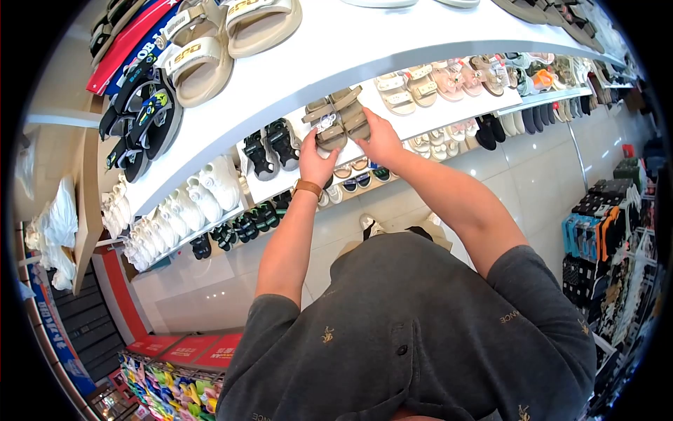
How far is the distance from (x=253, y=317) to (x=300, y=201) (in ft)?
0.823

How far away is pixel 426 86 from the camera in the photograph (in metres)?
0.481

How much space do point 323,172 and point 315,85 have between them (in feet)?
1.044

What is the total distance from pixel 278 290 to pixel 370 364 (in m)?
0.214

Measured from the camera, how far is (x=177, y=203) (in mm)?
567

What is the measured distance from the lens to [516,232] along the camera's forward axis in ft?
0.716

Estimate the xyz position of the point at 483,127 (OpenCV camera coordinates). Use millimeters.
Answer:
(790, -494, 961)

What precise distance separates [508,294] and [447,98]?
1.836ft

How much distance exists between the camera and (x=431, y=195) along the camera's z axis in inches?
13.63

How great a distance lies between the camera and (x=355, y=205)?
5.049 ft

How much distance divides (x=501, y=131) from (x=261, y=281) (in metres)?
1.367

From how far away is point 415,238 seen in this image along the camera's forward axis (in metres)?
0.412

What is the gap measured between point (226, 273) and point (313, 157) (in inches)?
66.43

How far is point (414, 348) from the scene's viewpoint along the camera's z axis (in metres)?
0.170

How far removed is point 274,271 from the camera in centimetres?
36.0

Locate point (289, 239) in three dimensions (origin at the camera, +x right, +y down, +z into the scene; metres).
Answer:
(-0.102, 0.047, 0.391)

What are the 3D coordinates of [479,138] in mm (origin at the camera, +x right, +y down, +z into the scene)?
(787, -438, 1015)

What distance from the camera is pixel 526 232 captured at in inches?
54.04
